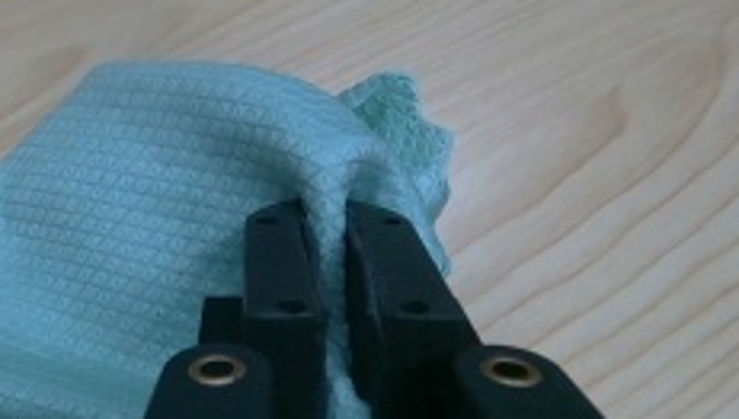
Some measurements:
Between the teal cloth at (103, 257) and pixel (583, 347), the one closer to the camera is the teal cloth at (103, 257).
Out of pixel (375, 55) and pixel (699, 366), the one further from the camera is pixel (375, 55).
The estimated depth of pixel (363, 59) from the camera is 217 millimeters.
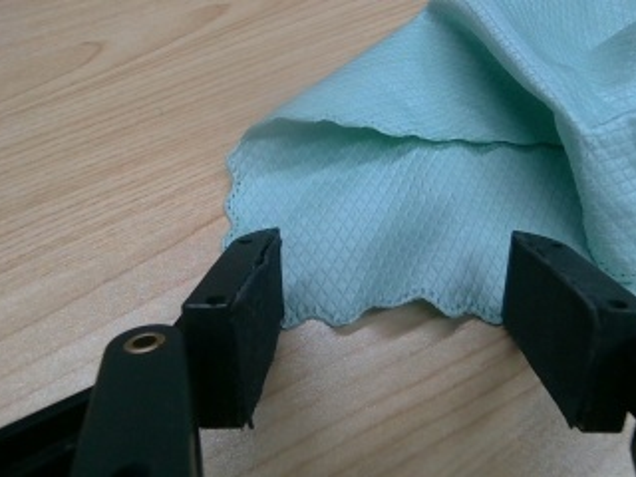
Between pixel (219, 193) and pixel (489, 366), the one closer to the camera is pixel (489, 366).
Out of pixel (408, 217) and pixel (259, 98), the one further from the camera is pixel (259, 98).
The estimated depth of the cloth at (485, 179) from the camera is 109 millimeters.
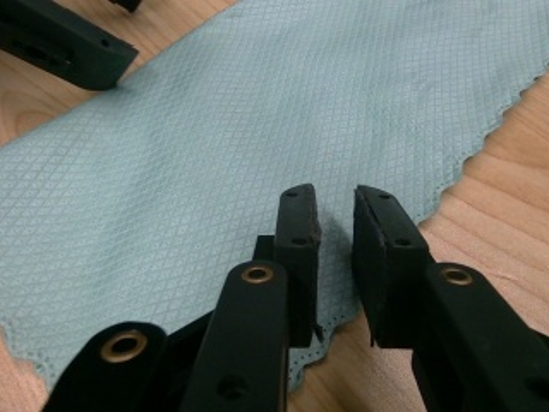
Between the cloth at (196, 145) and pixel (215, 24), the one closer to the camera is the cloth at (196, 145).
Out of pixel (208, 131) and pixel (337, 352), the one further from the camera is pixel (208, 131).
The estimated depth of pixel (229, 208) from the camera is 105 millimeters.
